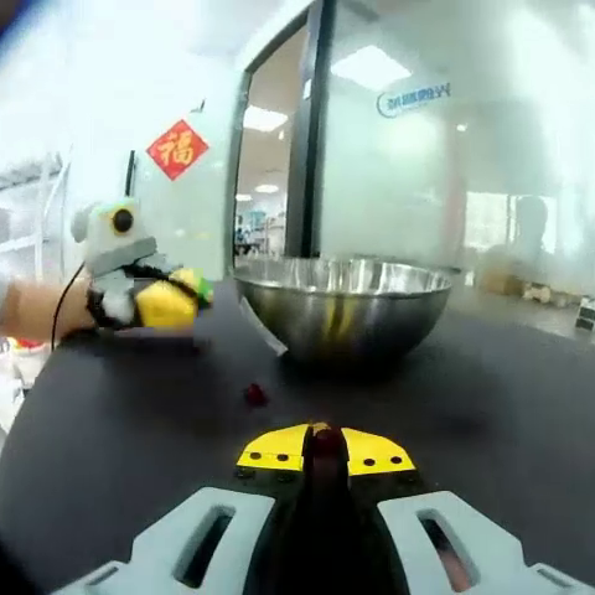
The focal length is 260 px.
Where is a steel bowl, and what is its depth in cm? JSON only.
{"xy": [345, 301], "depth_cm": 15.9}
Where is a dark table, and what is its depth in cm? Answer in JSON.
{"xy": [536, 409], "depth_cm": 15.8}
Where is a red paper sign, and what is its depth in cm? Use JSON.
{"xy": [177, 149], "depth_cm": 133.9}
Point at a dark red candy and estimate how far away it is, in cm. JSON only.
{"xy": [324, 440], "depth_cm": 10.7}
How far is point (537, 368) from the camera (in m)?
0.230
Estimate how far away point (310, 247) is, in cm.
93.8
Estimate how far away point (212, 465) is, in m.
0.116
